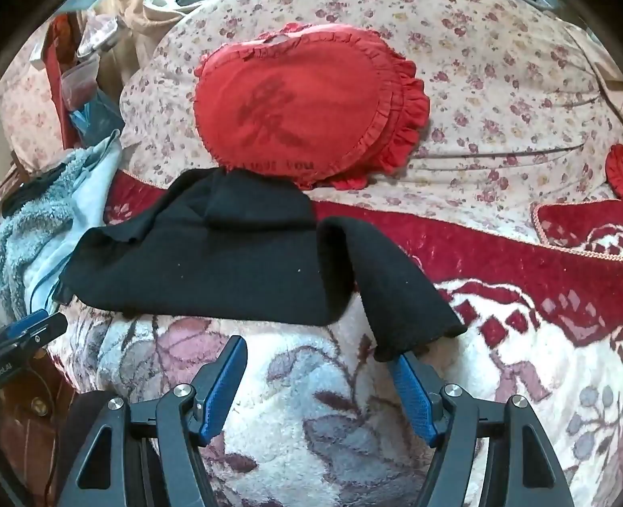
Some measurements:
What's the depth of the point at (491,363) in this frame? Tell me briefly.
5.6 inches, roughly.
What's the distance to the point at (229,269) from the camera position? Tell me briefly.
Somewhere near 8.9 inches.
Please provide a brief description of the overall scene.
A black garment lies across a surface covered with floral fabric in red, white and grey. Behind it is a pale floral covering with a ruffled red item resting on it, and a light blue fuzzy fabric lies to the left. Dark grippers with blue pads extend into view from the bottom and the left edge.
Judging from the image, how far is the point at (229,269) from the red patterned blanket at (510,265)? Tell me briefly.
~11.6 inches
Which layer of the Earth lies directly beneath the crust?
The mantle
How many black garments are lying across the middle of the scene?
There is one black garment lying across the middle of the scene.
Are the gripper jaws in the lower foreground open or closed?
Open
